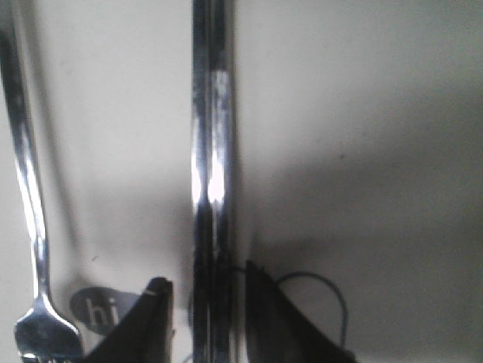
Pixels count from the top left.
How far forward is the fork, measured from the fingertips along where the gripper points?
1.0 centimeters
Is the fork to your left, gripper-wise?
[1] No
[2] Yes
2
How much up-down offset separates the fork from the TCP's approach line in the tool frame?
1.8 centimeters down
